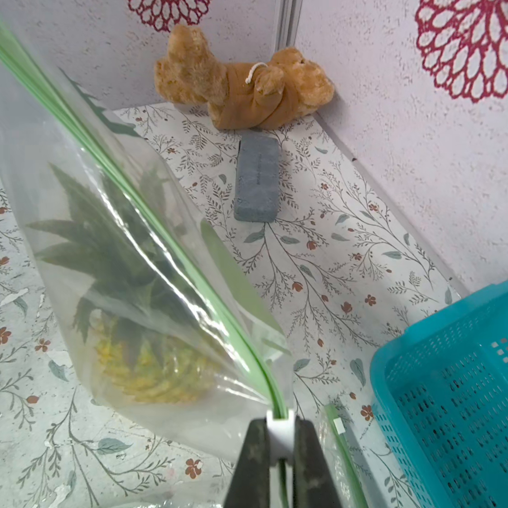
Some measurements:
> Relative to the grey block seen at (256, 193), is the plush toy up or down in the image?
up
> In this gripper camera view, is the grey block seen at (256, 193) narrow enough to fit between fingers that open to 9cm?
yes
